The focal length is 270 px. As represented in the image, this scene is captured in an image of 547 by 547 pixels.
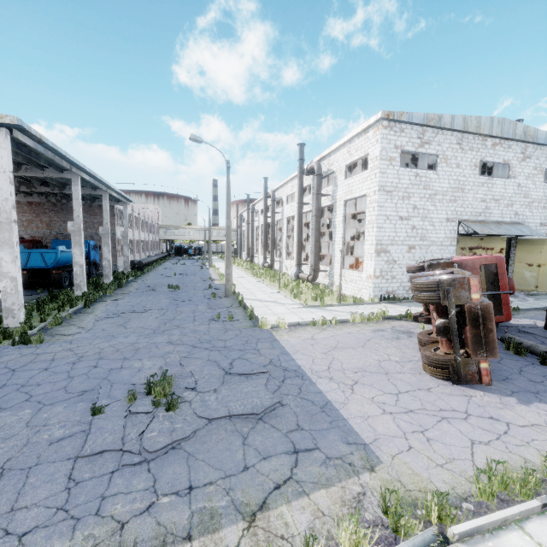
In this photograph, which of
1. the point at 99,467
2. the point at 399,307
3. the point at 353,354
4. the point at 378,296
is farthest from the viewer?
the point at 378,296

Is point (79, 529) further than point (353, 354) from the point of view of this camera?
No

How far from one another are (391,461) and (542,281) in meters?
23.1

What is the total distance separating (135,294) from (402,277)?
18.0 metres

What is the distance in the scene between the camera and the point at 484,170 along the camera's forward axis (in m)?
24.9

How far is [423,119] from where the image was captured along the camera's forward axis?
1667cm

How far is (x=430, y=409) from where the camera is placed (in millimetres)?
6000

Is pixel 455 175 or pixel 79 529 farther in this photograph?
pixel 455 175

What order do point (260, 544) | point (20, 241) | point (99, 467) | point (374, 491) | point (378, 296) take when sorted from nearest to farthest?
point (260, 544), point (374, 491), point (99, 467), point (378, 296), point (20, 241)

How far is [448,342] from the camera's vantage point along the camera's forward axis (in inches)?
293

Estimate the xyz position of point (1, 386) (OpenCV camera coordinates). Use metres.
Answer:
(-6.68, 2.78, 6.71)

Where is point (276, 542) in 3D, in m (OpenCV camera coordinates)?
(0.04, 3.23, 3.29)

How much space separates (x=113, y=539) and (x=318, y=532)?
2.49 m

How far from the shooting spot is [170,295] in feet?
61.9

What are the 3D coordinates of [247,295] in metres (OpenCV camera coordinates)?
(-1.83, 1.53, 19.25)

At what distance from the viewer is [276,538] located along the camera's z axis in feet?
10.9

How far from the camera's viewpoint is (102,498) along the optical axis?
381 centimetres

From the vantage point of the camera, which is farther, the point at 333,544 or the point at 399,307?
the point at 399,307

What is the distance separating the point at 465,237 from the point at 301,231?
13051mm

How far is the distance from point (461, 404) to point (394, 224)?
1301cm

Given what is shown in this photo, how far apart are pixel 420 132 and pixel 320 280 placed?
13073 mm

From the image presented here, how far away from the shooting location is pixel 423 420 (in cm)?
564

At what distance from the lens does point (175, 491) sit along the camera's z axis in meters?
3.94
